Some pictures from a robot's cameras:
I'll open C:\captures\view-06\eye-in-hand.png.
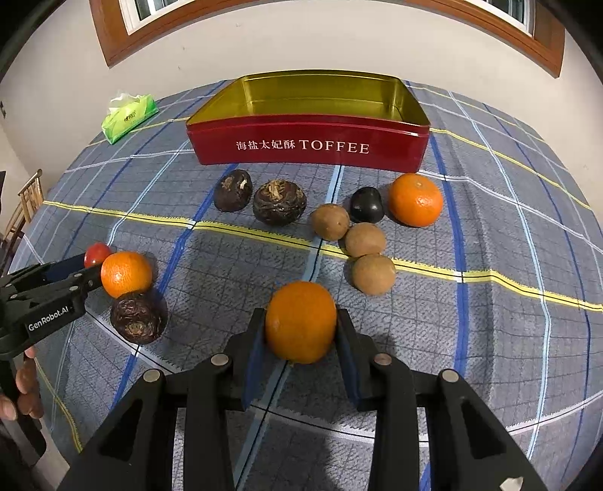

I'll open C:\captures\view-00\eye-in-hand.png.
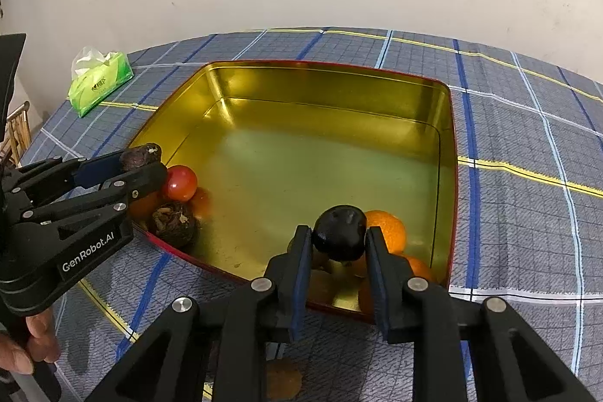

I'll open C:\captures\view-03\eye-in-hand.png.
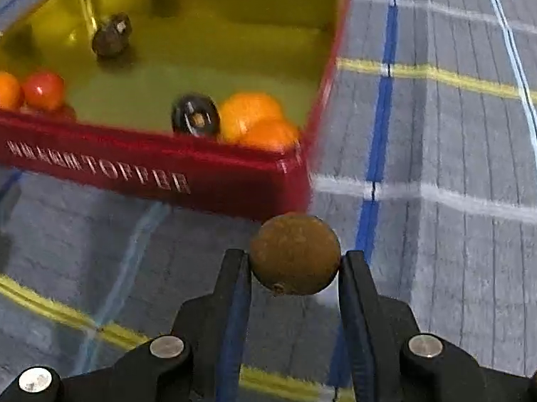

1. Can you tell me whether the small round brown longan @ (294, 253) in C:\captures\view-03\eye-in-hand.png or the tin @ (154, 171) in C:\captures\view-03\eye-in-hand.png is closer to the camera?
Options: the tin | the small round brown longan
the small round brown longan
